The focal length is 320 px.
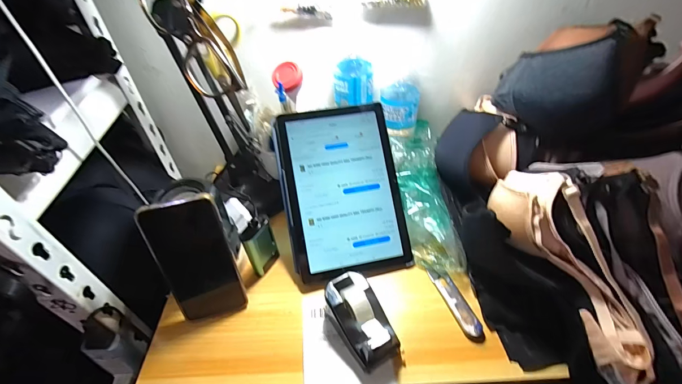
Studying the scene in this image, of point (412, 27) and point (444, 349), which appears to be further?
point (412, 27)

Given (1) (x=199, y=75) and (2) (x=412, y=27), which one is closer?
(1) (x=199, y=75)

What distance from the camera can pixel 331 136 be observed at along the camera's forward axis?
45.6cm

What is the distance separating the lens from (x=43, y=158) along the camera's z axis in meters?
0.277

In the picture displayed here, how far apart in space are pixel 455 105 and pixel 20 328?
64.2 centimetres

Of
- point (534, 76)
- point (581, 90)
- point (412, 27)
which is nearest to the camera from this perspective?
point (581, 90)

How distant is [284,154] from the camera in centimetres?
44.4

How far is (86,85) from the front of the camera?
1.233 ft

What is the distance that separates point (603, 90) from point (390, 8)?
0.889 ft

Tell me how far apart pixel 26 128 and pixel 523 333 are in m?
0.540

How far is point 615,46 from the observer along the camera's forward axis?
35.2cm

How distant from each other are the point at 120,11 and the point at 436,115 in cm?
49.9

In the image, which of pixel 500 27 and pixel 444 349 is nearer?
pixel 444 349

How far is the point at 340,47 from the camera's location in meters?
0.484

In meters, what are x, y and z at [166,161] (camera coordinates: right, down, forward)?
(-0.294, -0.051, 0.542)

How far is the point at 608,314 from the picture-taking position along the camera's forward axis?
0.355 metres

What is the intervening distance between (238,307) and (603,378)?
1.364 ft

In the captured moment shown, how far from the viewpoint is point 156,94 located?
1.696ft

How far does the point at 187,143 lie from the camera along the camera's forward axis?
1.971 ft

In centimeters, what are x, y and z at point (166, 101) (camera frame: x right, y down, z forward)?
(-28.9, -15.0, 53.5)

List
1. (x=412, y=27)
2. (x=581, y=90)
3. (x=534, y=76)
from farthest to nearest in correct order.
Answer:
(x=412, y=27), (x=534, y=76), (x=581, y=90)

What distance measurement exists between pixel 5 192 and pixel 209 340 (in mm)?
247

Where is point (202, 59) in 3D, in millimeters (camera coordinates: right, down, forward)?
(-167, -160, 389)
